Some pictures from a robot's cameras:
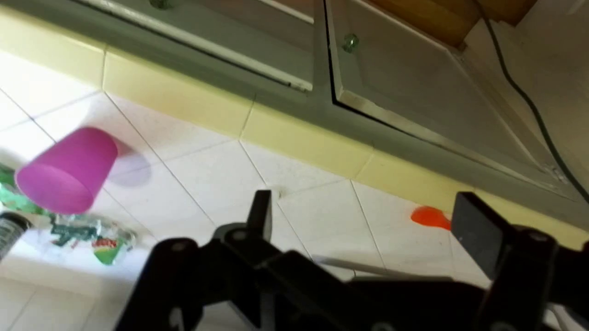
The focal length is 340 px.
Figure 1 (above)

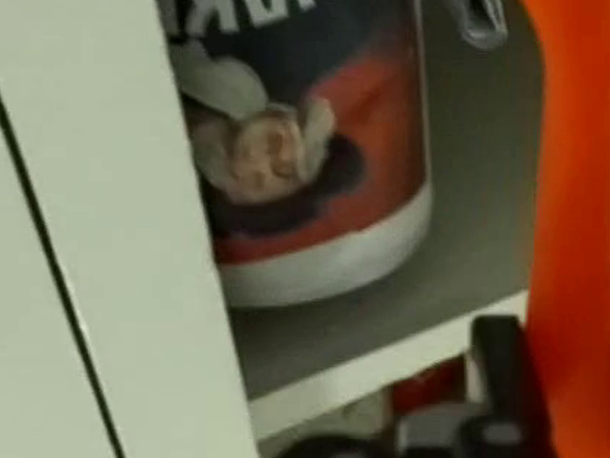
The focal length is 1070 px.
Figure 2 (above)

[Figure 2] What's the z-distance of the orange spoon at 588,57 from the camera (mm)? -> The distance from the camera to the orange spoon at 588,57 comes out to 165 millimeters.
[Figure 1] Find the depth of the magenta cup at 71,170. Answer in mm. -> Relative to the camera, the magenta cup at 71,170 sits at a depth of 332 millimeters.
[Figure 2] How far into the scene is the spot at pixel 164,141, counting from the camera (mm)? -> The z-distance from the camera to the spot at pixel 164,141 is 313 millimeters.
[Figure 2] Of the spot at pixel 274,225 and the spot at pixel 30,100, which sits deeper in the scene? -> Between the spot at pixel 274,225 and the spot at pixel 30,100, the one lying at greater depth is the spot at pixel 274,225.
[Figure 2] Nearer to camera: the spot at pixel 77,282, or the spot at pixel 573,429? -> Between the spot at pixel 77,282 and the spot at pixel 573,429, the lens is nearest to the spot at pixel 573,429.
